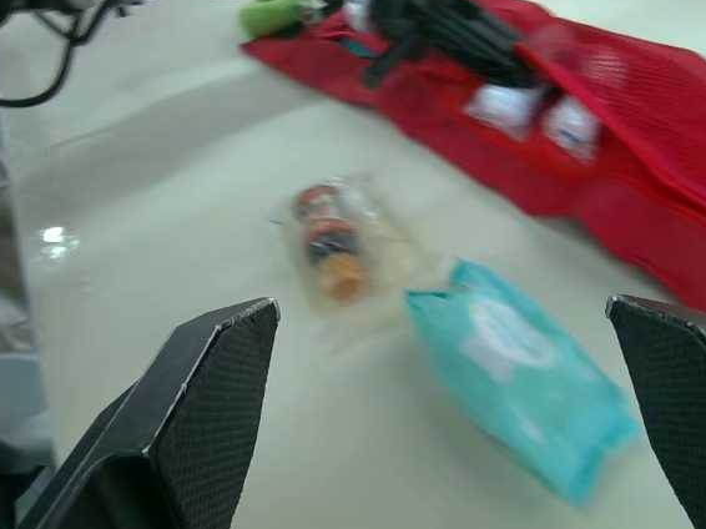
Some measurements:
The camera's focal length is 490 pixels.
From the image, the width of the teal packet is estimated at 0.050 meters.
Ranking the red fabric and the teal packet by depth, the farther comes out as the red fabric.
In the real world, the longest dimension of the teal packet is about 0.091 meters.
